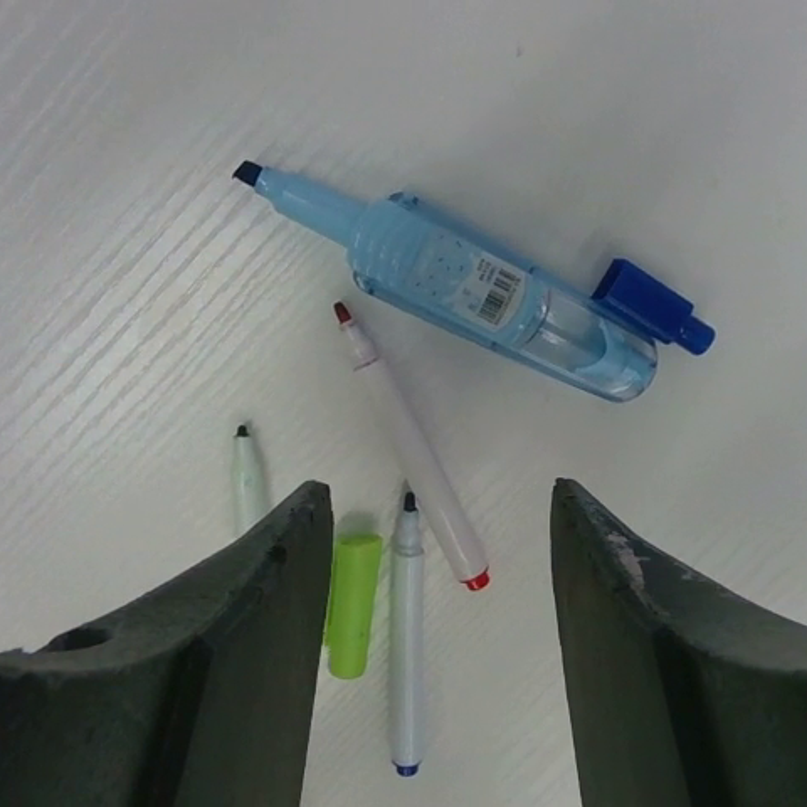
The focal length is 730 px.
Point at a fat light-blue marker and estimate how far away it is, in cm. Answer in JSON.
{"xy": [466, 284], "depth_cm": 17.9}
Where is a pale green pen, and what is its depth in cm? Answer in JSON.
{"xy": [251, 479], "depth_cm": 19.2}
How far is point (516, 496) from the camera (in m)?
0.21
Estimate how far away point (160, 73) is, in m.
0.17
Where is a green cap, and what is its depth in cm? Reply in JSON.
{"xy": [352, 580], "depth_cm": 19.7}
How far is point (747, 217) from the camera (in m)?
0.20
